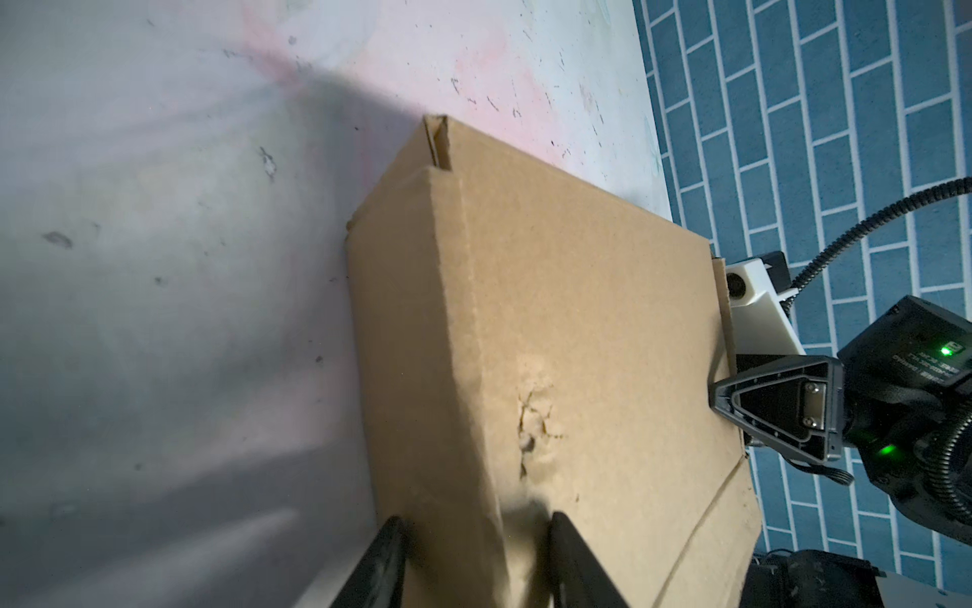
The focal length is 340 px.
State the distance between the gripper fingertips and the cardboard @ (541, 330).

5.6 cm

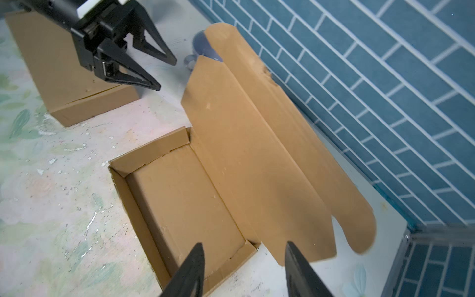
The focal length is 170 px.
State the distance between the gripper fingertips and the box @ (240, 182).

22.3 cm

